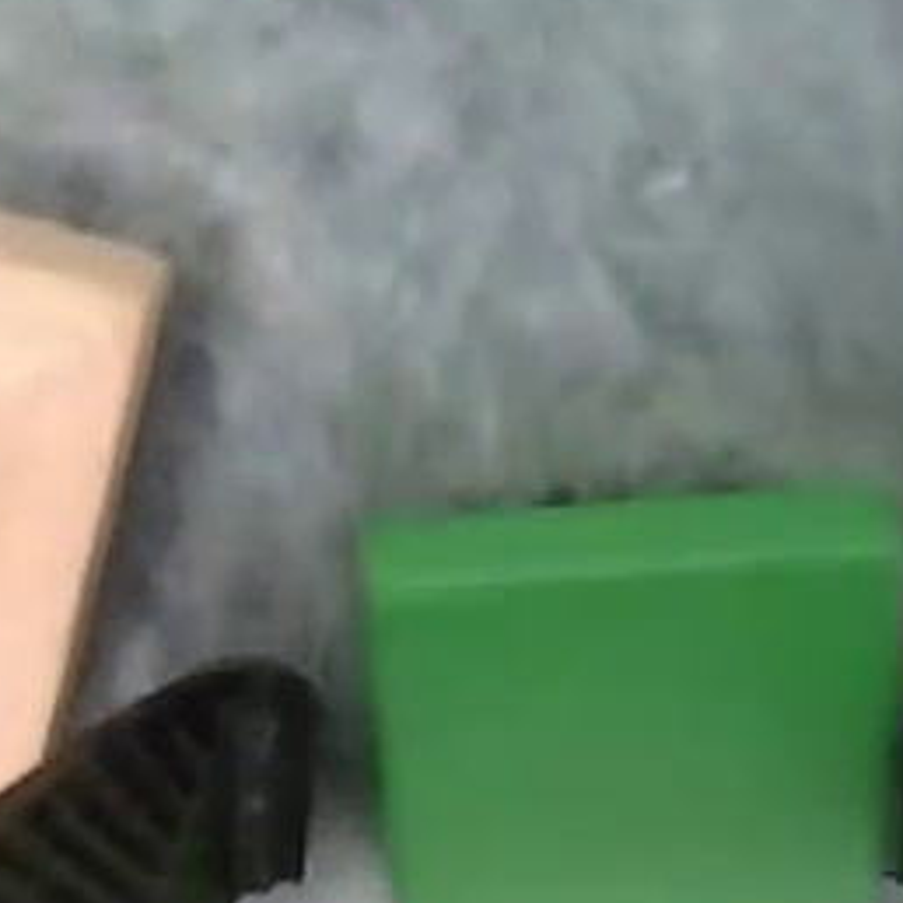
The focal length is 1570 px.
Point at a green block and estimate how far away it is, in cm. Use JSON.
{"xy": [638, 701], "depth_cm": 10.7}
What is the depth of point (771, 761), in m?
0.110
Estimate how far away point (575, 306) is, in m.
0.101
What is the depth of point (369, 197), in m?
0.098
